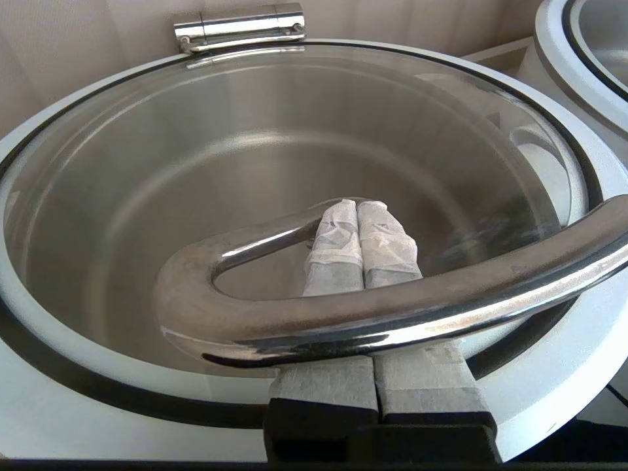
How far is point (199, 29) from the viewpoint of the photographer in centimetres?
36.8

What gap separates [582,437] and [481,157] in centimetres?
21.9

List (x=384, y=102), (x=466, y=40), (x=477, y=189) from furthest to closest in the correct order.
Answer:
1. (x=466, y=40)
2. (x=384, y=102)
3. (x=477, y=189)

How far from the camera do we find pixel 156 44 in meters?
0.388

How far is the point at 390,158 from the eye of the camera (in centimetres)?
30.7

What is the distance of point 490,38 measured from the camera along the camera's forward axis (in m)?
0.633

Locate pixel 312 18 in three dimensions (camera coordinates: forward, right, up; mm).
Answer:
(449, -1, 228)

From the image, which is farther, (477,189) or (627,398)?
(627,398)

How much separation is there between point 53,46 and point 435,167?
321 millimetres

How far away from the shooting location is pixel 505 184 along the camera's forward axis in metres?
0.226

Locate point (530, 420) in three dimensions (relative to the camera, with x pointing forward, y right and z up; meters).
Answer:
(0.111, 0.058, -0.050)

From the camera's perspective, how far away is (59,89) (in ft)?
1.230

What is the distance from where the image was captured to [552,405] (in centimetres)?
11.3

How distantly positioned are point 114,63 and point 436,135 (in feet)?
0.954

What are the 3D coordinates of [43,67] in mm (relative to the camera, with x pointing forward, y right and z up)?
(358, -226, 141)

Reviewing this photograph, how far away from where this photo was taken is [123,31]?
36.8 centimetres

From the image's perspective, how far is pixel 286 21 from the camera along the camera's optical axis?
39.0 centimetres

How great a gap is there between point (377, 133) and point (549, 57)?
0.207 metres

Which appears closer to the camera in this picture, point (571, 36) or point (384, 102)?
point (384, 102)

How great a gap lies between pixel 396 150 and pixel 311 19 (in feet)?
0.748

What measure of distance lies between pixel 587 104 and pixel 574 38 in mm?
105

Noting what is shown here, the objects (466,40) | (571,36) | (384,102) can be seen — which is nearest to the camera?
(384,102)
